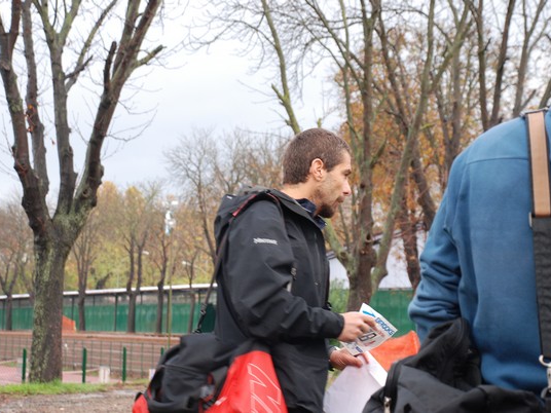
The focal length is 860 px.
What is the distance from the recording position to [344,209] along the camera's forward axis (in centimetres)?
3615

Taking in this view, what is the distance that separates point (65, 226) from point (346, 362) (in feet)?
42.1

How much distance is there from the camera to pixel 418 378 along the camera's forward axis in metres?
1.95

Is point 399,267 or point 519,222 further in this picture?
point 399,267

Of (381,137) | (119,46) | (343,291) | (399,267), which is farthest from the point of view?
(399,267)

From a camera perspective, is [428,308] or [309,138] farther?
[309,138]

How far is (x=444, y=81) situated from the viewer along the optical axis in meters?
23.9

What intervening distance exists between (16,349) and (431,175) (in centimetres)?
2910

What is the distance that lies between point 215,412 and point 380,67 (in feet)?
77.8

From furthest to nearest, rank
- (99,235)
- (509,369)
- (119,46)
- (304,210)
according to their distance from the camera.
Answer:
(99,235) > (119,46) > (304,210) > (509,369)

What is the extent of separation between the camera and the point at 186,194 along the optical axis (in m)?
50.2

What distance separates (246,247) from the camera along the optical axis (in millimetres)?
3030

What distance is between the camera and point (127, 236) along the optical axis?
62911 millimetres

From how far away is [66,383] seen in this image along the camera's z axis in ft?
50.1

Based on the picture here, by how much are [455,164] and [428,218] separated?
753 inches

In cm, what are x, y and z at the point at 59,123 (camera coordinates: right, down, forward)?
(-398, -152, 1577)

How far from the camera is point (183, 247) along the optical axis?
60.7m

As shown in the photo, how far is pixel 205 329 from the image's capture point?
3.58 m

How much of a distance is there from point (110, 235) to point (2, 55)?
170 ft

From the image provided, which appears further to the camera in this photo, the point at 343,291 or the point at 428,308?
the point at 343,291

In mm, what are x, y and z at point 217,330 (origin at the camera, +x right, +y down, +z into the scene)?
(-215, 458, 3170)

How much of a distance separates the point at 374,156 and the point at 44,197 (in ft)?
20.3

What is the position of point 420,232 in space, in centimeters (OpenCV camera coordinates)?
(584, 105, 3452)
